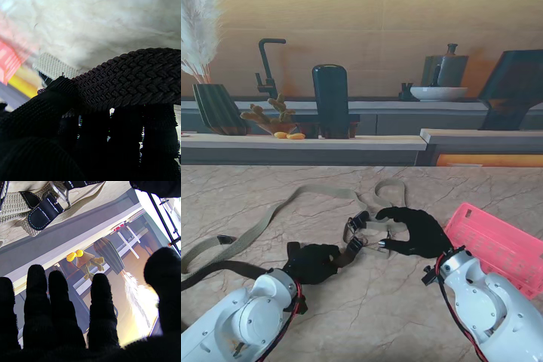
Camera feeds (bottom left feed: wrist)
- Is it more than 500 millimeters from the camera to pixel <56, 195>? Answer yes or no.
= no
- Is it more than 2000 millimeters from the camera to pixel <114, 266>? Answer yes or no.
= no
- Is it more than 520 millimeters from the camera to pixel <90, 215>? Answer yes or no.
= yes
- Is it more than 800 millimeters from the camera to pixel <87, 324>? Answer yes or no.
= no
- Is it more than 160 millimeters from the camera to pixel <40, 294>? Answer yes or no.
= no
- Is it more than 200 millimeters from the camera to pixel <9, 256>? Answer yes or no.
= yes
